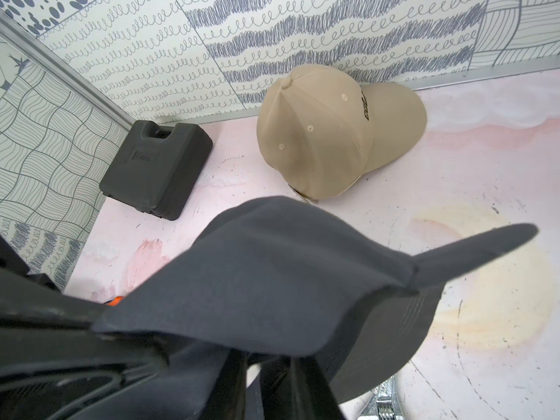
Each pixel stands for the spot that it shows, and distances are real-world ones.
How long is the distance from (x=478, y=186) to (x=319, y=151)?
0.20 metres

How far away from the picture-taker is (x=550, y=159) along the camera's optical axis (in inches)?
11.89

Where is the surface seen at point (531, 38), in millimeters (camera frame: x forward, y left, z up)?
(347, -334, 213)

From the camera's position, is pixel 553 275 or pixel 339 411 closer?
pixel 339 411

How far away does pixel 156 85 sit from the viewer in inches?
21.95

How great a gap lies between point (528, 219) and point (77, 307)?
1.309 feet

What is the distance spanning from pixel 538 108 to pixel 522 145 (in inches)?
2.09

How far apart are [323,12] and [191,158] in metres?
0.32

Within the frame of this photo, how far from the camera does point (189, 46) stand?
1.472 ft

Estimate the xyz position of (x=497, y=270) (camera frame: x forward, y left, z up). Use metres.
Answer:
(0.281, -0.234, -0.061)

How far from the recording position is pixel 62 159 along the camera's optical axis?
57.4cm

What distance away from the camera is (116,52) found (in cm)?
49.6

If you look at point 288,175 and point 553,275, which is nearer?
point 553,275

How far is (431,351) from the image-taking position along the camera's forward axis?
275 millimetres

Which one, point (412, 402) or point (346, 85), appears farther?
point (346, 85)

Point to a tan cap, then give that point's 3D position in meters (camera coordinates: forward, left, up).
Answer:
[332, 133], at (0.321, -0.066, 0.092)

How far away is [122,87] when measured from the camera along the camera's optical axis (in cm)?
58.9

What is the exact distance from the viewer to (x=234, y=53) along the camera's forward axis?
445mm
